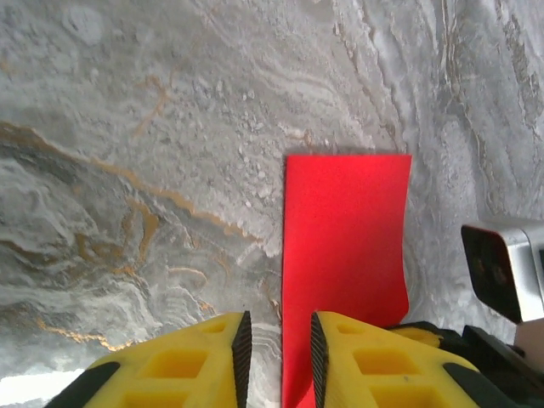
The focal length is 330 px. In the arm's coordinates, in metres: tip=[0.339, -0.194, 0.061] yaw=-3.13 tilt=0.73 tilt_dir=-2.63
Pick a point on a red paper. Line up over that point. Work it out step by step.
Red paper: at (344, 200)
Where the gripper would land: (206, 283)
Gap right in the picture ≈ 0.076 m
Gap up in the picture ≈ 0.027 m
Picture right, in the arm's axes = (cos(yaw), sin(yaw)) = (cos(-3.13), sin(-3.13)) = (-1.000, -0.012)
Picture up, in the arm's axes = (-sin(yaw), cos(yaw)) = (0.012, -1.000)
Move = gap right * picture right + gap up * picture up = 0.076 * (-1.000, -0.012) + 0.027 * (0.012, -1.000) = (-0.076, -0.028) m
Target = tip + move = (0.339, -0.194) + (-0.076, -0.028) = (0.263, -0.222) m
Distance to move = sqrt((-0.076)^2 + (-0.028)^2) = 0.081 m
Lined up before the move (within 0.02 m)? 0.081 >= 0.02, so no
